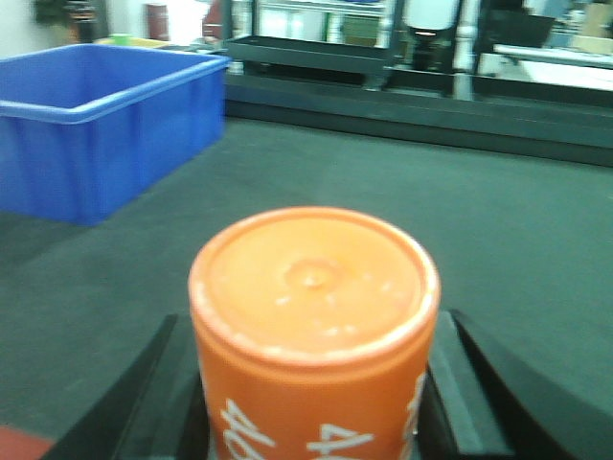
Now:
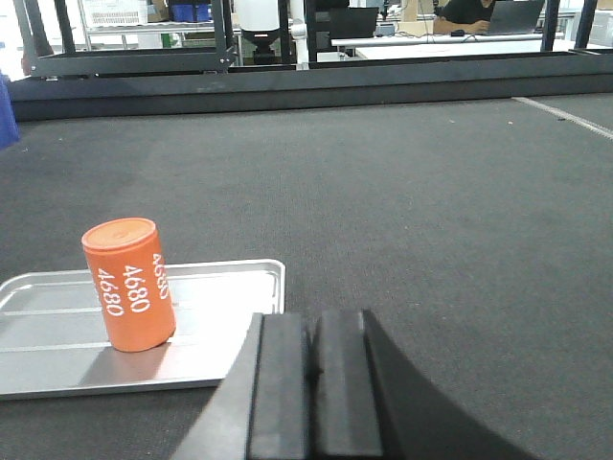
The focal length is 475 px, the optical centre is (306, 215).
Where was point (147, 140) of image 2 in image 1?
[320, 160]
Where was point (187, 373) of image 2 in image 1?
hidden
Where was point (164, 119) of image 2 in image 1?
[333, 136]
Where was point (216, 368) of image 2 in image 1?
hidden
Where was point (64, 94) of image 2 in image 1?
[257, 99]
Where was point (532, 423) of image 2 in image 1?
out of view
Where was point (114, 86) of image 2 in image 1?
[297, 99]
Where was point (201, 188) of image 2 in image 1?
hidden
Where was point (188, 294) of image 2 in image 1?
hidden
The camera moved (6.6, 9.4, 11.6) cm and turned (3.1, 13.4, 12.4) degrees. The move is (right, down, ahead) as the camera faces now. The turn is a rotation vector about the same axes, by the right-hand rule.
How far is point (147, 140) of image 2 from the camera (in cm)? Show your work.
In image 1: (320, 160)
Lens distortion: small
Without the rotation = (320, 160) rotated by (-3.1, -13.4, -12.4) degrees = (199, 195)
Shift in y = 195 - 140 = 55 px
Pixels from centre = 195 - 215 = -20 px
Depth = (focal length · move down - pixels from centre · move ahead) / shift = (475 · 9.4 - (-20) · 11.6) / 55 = (4465 - (-232)) / 55 = 4697 / 55 = 85.4 cm
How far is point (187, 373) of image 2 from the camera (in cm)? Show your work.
In image 1: hidden, so can't triangulate
Estimated depth ≈ 30.7 cm
